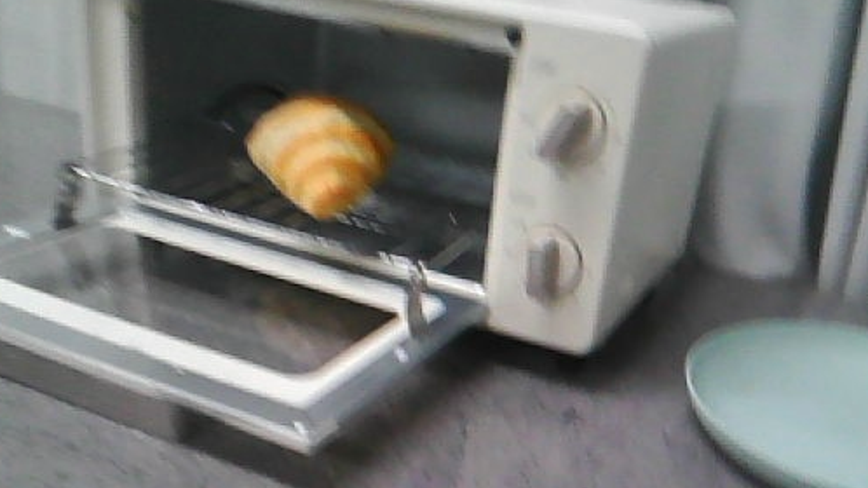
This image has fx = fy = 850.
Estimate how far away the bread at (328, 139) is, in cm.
53.4
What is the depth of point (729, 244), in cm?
72.4
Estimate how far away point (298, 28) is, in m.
0.656
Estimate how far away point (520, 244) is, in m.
0.462
